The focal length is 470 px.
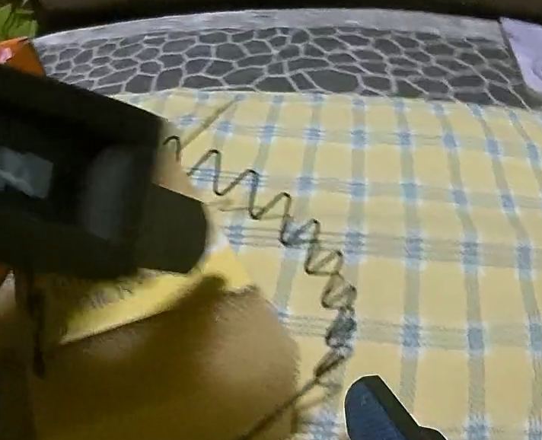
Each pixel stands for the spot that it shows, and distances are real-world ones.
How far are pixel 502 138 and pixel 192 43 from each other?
29.3cm

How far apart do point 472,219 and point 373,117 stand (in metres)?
0.105

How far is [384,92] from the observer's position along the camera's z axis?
1.089 feet

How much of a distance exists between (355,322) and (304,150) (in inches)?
4.84

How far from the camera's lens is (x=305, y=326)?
0.633 ft

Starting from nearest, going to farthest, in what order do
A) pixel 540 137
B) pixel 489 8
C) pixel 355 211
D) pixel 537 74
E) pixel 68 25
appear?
pixel 355 211
pixel 540 137
pixel 537 74
pixel 489 8
pixel 68 25

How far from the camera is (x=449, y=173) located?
0.258m

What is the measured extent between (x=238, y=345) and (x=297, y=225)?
0.117 meters

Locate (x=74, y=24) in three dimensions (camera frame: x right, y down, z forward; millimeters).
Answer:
(-449, -480, 991)

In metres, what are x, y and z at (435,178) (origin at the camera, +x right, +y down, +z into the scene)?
(0.094, -0.024, 0.255)

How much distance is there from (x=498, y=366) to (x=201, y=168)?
192 millimetres

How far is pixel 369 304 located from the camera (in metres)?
0.199

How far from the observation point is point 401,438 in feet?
0.299

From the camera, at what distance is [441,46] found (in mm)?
389

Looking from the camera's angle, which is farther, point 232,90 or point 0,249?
point 232,90

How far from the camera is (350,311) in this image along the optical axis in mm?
197

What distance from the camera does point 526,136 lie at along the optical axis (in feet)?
0.919

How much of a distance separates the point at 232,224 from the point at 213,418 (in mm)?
131

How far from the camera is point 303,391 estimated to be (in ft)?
0.563

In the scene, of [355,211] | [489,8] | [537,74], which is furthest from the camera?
[489,8]

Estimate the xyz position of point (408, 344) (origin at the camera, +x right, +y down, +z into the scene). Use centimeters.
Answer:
(5.8, 4.9, 18.4)

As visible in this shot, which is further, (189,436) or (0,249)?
(189,436)
